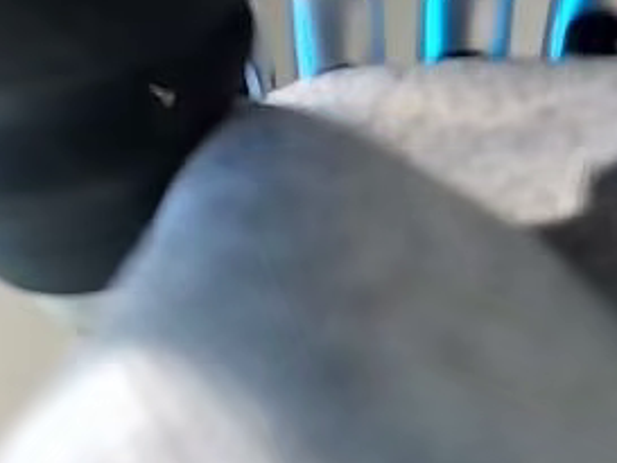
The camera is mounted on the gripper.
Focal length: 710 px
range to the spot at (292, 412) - 0.076 metres.
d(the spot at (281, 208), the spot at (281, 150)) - 0.009 metres.
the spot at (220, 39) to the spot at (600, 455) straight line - 0.059 metres.
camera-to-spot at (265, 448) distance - 0.074 metres.
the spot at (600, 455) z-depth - 0.072 metres.
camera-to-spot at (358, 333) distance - 0.079 metres.
